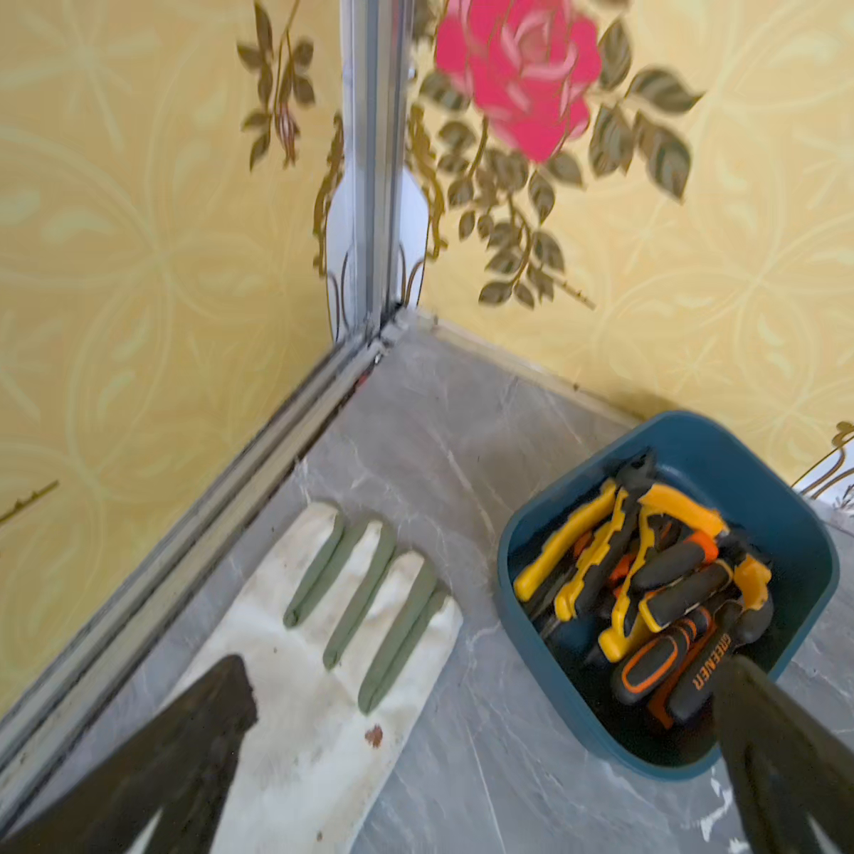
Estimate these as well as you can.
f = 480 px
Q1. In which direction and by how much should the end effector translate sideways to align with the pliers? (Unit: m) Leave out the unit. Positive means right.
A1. 0.087

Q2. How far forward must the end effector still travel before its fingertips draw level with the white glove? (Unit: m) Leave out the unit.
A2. 0.135

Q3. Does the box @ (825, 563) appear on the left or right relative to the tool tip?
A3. right

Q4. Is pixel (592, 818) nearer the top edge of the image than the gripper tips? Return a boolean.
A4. false

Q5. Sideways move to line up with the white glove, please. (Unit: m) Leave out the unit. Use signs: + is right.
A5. -0.096

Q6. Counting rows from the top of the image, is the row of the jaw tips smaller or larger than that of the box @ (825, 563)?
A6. larger

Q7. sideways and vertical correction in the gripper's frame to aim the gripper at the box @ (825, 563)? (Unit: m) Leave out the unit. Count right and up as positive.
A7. (0.252, -0.159)

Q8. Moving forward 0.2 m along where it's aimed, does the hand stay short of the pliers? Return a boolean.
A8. false

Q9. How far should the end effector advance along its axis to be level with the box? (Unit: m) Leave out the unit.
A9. 0.199

